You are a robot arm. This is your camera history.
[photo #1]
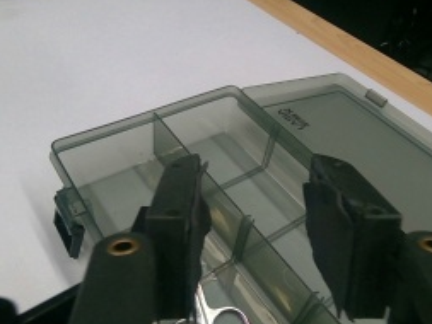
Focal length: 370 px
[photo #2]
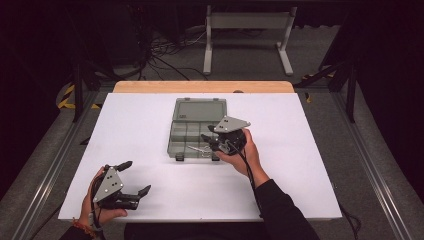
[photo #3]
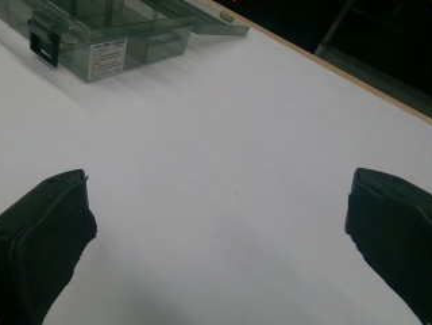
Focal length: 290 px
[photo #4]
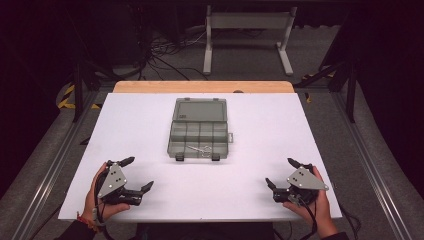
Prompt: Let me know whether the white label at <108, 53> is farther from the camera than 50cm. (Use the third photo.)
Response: no

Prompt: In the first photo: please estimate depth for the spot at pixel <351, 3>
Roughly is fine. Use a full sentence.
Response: Along the camera's viewing axis, the spot at pixel <351, 3> is 142cm out.

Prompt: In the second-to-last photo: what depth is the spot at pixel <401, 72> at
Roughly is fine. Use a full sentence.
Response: In camera coordinates, the spot at pixel <401, 72> has a depth of 155cm.

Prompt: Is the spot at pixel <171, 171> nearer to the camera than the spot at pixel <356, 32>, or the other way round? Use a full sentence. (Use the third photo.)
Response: The nearer to the camera, of the spot at pixel <356, 32> and the spot at pixel <171, 171>, is the spot at pixel <171, 171>.

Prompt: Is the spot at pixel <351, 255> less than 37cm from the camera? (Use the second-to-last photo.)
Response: yes

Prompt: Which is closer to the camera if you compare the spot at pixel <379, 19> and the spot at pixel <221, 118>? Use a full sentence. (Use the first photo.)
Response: When the spot at pixel <379, 19> and the spot at pixel <221, 118> are compared by distance to the camera, the closer is the spot at pixel <221, 118>.

